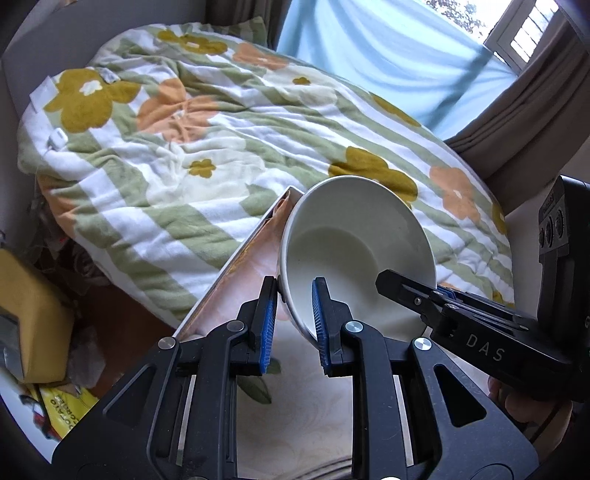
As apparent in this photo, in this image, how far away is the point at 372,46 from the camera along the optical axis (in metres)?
0.819

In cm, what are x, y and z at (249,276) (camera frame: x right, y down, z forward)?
(-4.1, 4.4, 19.7)

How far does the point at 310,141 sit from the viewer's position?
0.575 metres

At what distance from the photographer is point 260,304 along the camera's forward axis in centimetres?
9.0

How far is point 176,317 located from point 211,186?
275mm

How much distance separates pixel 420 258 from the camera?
0.144 metres

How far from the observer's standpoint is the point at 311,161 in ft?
1.791

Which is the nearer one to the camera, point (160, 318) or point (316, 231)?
point (316, 231)

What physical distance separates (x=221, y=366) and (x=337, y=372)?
1.48 inches

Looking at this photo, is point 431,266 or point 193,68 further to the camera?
point 193,68

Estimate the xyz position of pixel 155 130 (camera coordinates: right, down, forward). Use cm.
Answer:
(-36.6, -25.1, 47.4)

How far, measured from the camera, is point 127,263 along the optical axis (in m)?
0.354

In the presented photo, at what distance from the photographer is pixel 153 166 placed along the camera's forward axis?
0.434 meters

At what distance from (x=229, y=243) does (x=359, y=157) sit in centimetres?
42.0

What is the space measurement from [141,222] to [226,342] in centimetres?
40.2

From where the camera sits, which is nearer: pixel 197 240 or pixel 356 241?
pixel 356 241

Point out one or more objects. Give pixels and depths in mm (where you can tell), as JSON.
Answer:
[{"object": "yellow packet", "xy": [62, 406]}, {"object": "bowl", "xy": [353, 254], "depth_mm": 169}]

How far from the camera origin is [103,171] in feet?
1.207
